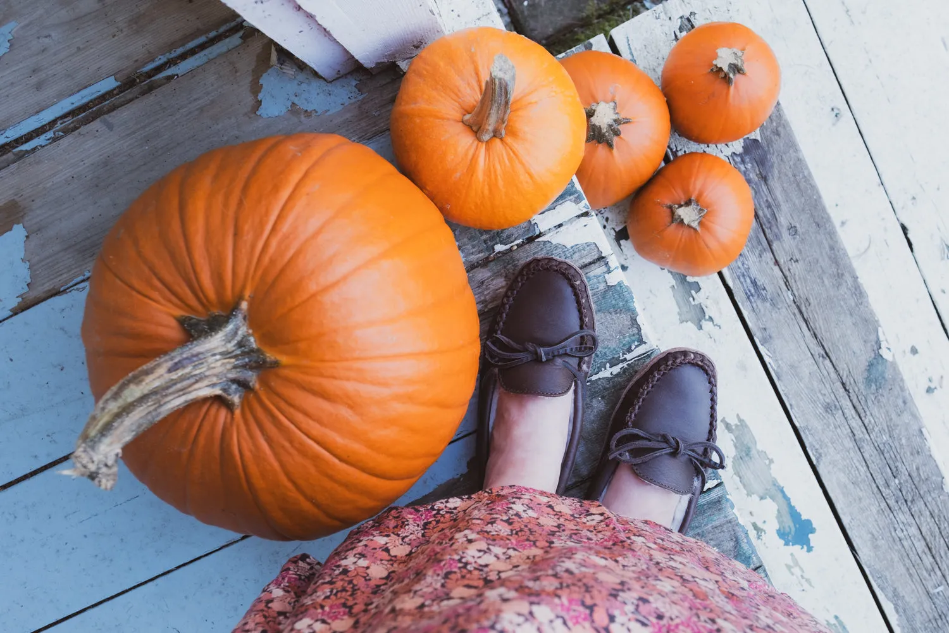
Lengthwise, the leather shoe lace knot located at 662,447 comes in at around eleven centimetres.
The nearer to the camera, of the pale pumpkin stem located at 169,389 and the leather shoe lace knot located at 662,447, is the pale pumpkin stem.
The overall length of the pale pumpkin stem located at 169,389 works out to fifteen centimetres.
